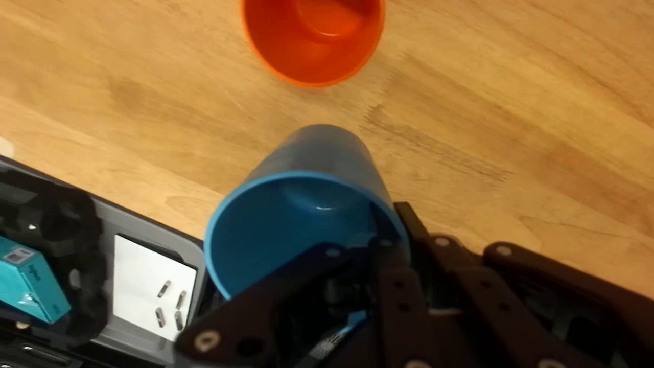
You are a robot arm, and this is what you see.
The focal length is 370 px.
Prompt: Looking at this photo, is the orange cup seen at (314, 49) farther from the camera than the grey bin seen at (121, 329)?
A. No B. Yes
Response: A. No

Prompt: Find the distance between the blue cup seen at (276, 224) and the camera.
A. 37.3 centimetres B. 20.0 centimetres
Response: B. 20.0 centimetres

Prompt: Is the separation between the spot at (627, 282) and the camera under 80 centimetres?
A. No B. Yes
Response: B. Yes

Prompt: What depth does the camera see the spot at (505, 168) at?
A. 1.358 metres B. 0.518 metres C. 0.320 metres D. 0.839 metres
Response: C. 0.320 metres

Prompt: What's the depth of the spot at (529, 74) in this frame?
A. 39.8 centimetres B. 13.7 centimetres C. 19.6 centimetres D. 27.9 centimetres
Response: D. 27.9 centimetres

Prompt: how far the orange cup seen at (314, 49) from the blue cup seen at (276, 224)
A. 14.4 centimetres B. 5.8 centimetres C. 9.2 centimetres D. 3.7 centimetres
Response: A. 14.4 centimetres

